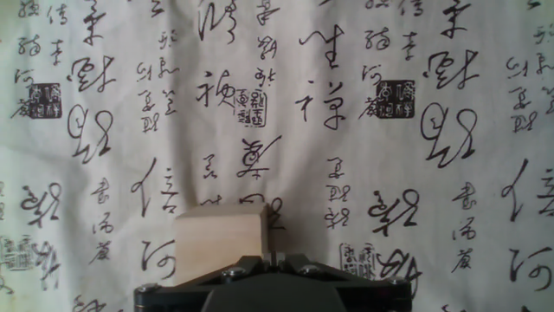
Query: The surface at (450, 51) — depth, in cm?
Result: 31.6 cm
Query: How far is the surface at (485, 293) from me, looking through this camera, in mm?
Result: 316 mm
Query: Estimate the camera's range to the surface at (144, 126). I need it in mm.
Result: 331 mm
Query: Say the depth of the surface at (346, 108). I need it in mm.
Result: 322 mm
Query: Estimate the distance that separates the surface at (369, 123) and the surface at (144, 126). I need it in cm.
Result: 18.9 cm
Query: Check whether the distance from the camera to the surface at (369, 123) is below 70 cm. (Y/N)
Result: Y
